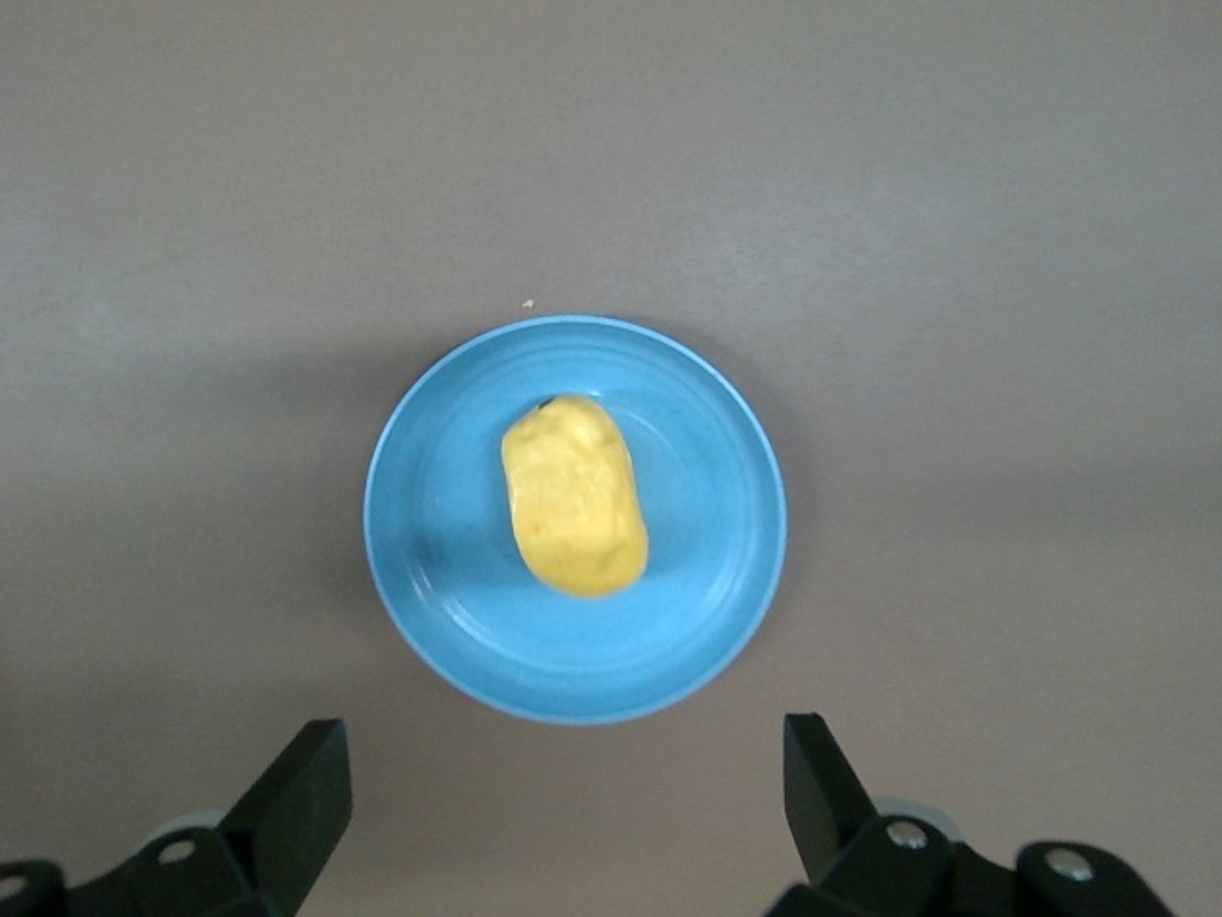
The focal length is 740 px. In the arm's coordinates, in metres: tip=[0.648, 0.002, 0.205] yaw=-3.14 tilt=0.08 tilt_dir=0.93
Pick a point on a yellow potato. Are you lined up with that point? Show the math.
Yellow potato: at (579, 526)
Where the gripper would land: (604, 534)
Gap right in the image ≈ -0.011 m
Gap up in the image ≈ 0.004 m
Image right, in the arm's axes = (cos(yaw), sin(yaw)) = (cos(-3.14), sin(-3.14)) = (-1.000, -0.002)
Image up, in the arm's axes = (-sin(yaw), cos(yaw)) = (0.002, -1.000)
Move = gap right × image right + gap up × image up = -0.011 × (-1.000, -0.002) + 0.004 × (0.002, -1.000) = (0.011, -0.004) m
Target = tip + move = (0.648, 0.002) + (0.011, -0.004) = (0.659, -0.002) m
Length of the move = √(0.011² + (-0.004)²) = 0.012 m
Lined up (within 0.02 m)? 0.012 < 0.02, so yes
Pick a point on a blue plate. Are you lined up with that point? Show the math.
Blue plate: at (541, 654)
Where the gripper would land: (604, 534)
Gap right in the image ≈ -0.034 m
Gap up in the image ≈ -0.072 m
Image right, in the arm's axes = (cos(yaw), sin(yaw)) = (cos(-3.14), sin(-3.14)) = (-1.000, -0.002)
Image up, in the arm's axes = (-sin(yaw), cos(yaw)) = (0.002, -1.000)
Move = gap right × image right + gap up × image up = -0.034 × (-1.000, -0.002) + (-0.072) × (0.002, -1.000) = (0.034, 0.072) m
Target = tip + move = (0.648, 0.002) + (0.034, 0.072) = (0.682, 0.074) m
Length of the move = √(0.034² + 0.072²) = 0.080 m
Lined up (within 0.02 m)? 0.080 ≥ 0.02, so no
